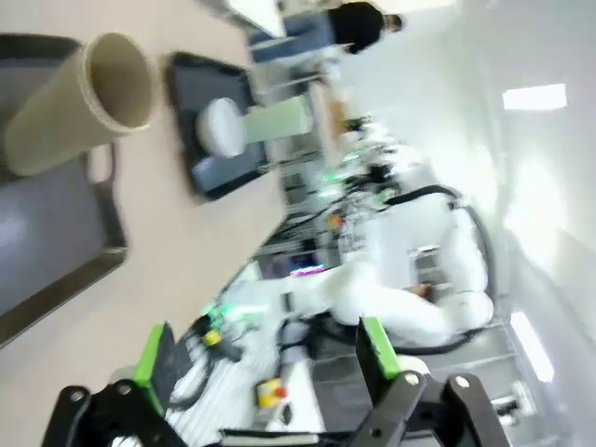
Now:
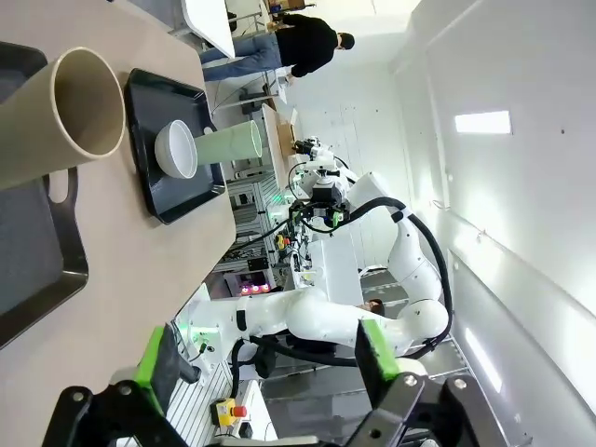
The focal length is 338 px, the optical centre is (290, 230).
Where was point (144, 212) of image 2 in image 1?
[190, 191]
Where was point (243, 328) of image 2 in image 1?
[291, 309]
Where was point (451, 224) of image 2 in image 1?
[507, 204]
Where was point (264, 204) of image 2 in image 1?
[316, 183]
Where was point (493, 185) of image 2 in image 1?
[547, 166]
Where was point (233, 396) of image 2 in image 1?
[277, 377]
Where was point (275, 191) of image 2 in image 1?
[326, 170]
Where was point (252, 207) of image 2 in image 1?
[305, 187]
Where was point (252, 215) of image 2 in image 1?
[305, 195]
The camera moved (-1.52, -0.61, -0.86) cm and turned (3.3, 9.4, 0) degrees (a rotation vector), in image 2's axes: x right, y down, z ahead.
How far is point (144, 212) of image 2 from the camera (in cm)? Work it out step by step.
Match in image 1: (190, 191)
Lens distortion: too large to triangulate
Depth ~ 54.6 cm
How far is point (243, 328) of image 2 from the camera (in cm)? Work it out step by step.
Match in image 1: (291, 309)
Lens distortion: small
With the camera's turn undone = (291, 309) rotated by (-3.3, -9.4, 0) degrees = (235, 331)
Parallax in x = 235 - 243 = -8 px, too small to triangulate
Depth ~ 89.3 cm
